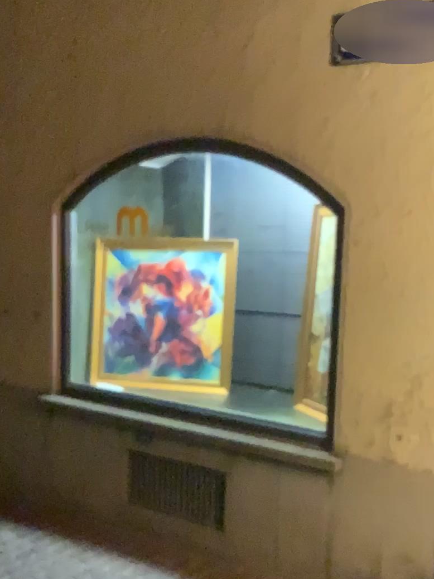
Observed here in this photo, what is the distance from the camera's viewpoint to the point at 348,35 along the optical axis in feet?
13.0

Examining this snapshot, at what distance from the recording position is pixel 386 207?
388 cm

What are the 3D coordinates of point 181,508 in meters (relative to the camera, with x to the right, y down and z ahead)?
(-0.19, 1.15, 4.68)

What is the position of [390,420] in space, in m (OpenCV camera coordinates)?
(0.75, 0.57, 3.90)

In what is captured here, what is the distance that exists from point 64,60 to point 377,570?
10.3 ft

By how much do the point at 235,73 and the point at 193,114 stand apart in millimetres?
315

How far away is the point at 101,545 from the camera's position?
4894 mm

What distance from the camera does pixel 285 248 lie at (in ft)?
14.2

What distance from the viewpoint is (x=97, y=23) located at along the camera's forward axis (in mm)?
4909

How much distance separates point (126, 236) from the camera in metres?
4.93

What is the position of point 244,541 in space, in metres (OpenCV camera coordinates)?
(0.14, 1.26, 4.43)

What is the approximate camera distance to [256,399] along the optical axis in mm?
4878

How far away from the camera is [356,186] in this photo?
3966 mm

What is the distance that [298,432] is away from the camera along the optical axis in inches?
167
